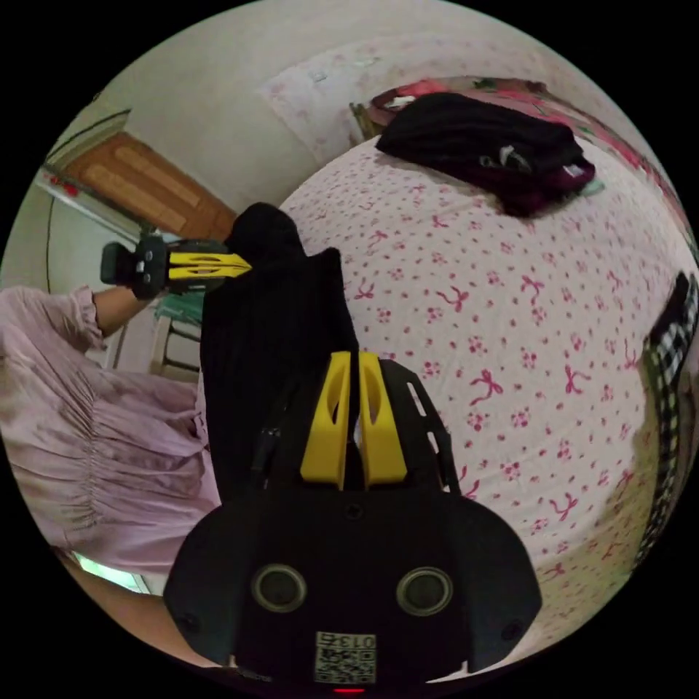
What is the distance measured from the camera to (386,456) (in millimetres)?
65

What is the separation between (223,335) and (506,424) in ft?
1.184

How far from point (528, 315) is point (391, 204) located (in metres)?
0.225

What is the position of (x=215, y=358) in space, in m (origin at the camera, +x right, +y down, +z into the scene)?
(-0.209, 0.006, 0.276)

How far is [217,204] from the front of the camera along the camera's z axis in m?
1.079

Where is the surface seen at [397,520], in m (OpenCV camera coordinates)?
(0.012, 0.043, 0.042)

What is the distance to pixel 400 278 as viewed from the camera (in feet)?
0.657

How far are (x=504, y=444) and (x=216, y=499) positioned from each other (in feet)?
1.305

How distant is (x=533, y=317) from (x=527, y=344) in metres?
0.026

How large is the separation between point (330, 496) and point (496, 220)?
27.6 centimetres

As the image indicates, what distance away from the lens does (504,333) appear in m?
0.141

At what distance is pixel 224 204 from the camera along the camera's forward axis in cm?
115.2

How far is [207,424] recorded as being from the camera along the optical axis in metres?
0.260

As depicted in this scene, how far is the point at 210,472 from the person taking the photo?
25.6 cm

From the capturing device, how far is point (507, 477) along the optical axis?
110 millimetres

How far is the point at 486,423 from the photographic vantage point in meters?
0.131

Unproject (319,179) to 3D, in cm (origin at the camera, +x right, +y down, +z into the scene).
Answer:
(-7.4, -40.3, 36.5)

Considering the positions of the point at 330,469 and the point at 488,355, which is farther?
the point at 488,355

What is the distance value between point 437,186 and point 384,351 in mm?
244

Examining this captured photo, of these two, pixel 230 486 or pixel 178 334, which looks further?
pixel 178 334

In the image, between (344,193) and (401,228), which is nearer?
(401,228)

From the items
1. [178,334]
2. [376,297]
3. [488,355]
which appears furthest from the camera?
[178,334]

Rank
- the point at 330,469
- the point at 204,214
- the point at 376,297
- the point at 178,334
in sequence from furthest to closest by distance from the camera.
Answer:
the point at 204,214
the point at 178,334
the point at 376,297
the point at 330,469
